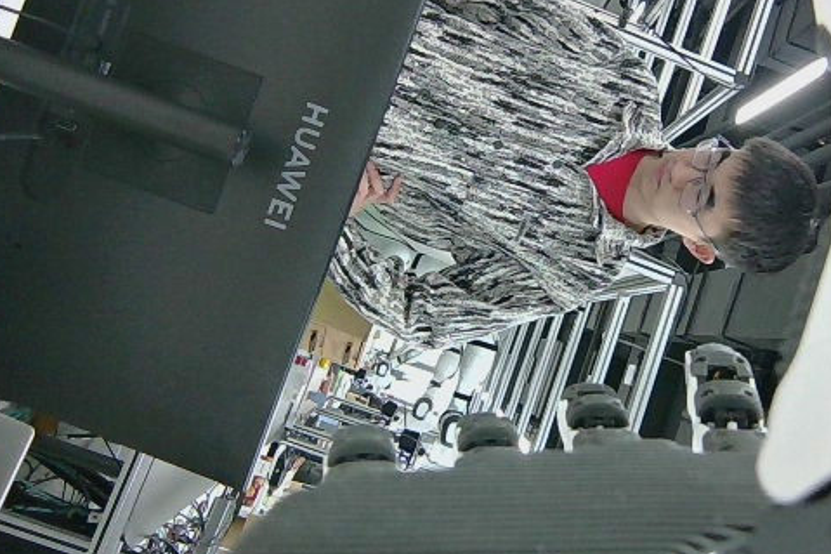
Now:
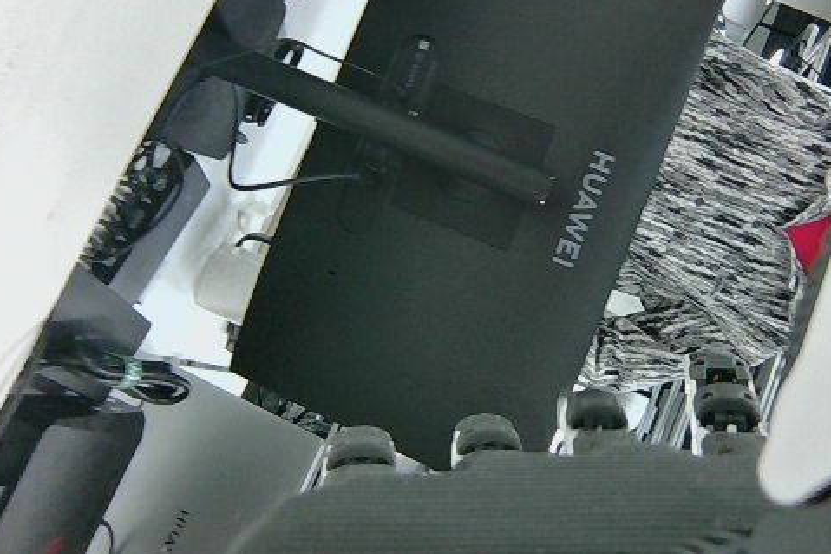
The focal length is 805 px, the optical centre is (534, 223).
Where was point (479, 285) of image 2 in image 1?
[186, 252]
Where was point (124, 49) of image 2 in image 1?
out of view
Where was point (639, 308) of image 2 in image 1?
[451, 262]
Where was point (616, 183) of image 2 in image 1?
[331, 136]
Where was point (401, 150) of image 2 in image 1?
[70, 106]
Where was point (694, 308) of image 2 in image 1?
[505, 256]
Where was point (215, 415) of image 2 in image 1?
out of view
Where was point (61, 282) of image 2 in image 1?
out of view
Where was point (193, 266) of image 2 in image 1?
out of view
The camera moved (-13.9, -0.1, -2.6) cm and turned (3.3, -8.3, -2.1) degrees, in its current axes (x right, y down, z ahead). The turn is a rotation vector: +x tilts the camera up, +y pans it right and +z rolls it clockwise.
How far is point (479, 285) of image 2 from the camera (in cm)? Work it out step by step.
Same point in image 1: (186, 252)
Lens distortion: small
Without the rotation = (186, 252) rotated by (-3.3, 8.3, 2.1) degrees = (315, 286)
Parallax in x = 315 − 479 = -164 px
Pixels from centre = 315 − 534 = -219 px
Depth = (focal length × move right − pixels from centre × move ahead) ÷ parallax = (805 × (-13.9) − (-219) × (-2.6)) ÷ (-164) = (-11189.5 − 569.4) ÷ (-164) = -11758.9 ÷ (-164) = 71.7 cm
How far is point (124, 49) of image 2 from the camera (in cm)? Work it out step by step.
Same point in image 1: out of view, so can't triangulate
Depth ≈ 48.2 cm
